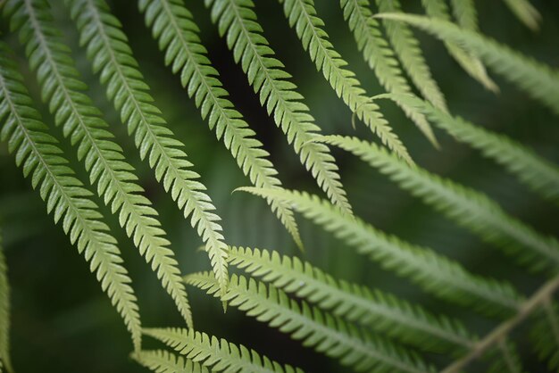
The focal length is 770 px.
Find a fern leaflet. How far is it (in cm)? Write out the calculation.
Location: (404, 257)
Endpoints: (243, 187), (513, 310)
Size in pixels = sqrt((513 - 243)^2 + (310 - 187)^2) = 297 px
Actual size ≈ 12.0 cm
Distance from the camera = focal length * actual size / size in pixels = 770 * 12.0 / 297 = 31.1 cm
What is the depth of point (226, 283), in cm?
32.5
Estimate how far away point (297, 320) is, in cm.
31.9
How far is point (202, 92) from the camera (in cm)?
34.7
